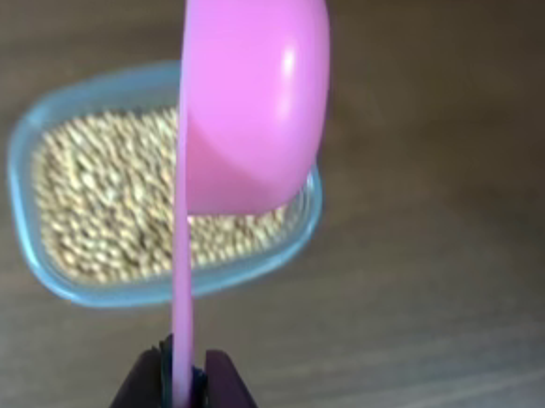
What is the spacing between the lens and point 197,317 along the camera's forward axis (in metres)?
0.379

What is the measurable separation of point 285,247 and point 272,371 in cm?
10.2

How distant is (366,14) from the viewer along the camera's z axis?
1.401 feet

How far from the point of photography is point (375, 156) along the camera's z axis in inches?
16.39

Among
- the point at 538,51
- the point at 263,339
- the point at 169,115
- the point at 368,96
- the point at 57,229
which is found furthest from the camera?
the point at 538,51

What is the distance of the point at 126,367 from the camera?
0.367 m

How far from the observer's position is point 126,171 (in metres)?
0.328

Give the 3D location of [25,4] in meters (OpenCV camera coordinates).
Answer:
(-0.164, -0.133, 0.377)

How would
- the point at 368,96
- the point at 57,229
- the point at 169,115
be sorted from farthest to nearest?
the point at 368,96
the point at 169,115
the point at 57,229

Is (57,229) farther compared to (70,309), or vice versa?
(70,309)

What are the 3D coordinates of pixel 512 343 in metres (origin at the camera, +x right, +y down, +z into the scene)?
(0.150, 0.088, 0.420)

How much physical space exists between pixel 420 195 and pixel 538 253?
0.087 m

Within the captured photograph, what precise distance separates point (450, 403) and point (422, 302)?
6.3cm

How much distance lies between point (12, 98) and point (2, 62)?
0.025m

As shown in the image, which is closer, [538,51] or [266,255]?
[266,255]

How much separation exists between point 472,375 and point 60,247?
270 mm

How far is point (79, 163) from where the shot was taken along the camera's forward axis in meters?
0.315

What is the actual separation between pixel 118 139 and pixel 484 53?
0.268 metres

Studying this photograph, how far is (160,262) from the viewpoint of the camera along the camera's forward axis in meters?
0.329

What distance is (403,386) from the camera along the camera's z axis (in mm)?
402

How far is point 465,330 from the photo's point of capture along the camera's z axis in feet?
1.361

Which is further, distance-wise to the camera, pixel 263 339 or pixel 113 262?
pixel 263 339

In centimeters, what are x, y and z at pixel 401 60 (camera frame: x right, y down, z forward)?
(8.7, -9.9, 42.8)
